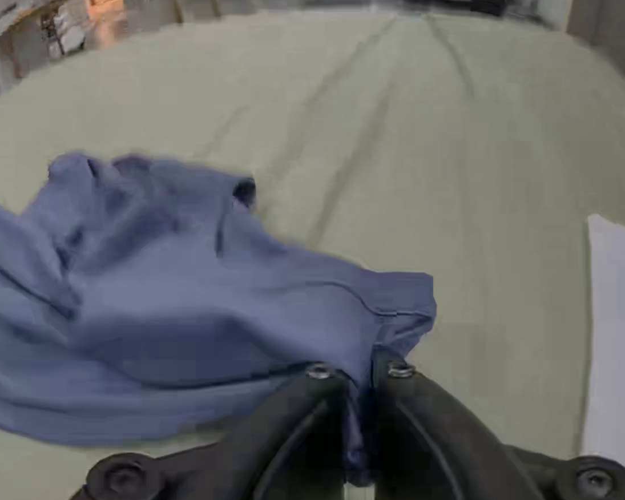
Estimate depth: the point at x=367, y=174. 28.7 cm
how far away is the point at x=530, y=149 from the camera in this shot 28.0 cm
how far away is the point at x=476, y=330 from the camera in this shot 19.5 cm
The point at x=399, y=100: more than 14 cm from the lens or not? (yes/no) yes
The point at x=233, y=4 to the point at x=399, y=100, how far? 355.3 cm
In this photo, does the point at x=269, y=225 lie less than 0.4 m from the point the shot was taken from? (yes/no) yes
